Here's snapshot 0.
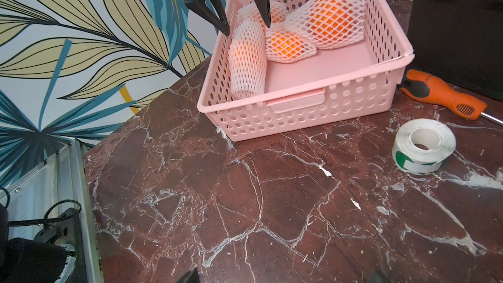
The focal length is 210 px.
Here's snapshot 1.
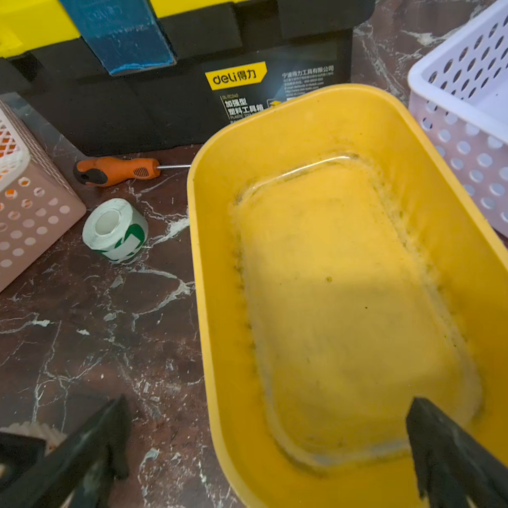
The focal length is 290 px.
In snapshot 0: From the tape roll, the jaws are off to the left as seen in the photo.
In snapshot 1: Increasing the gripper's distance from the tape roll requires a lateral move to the right.
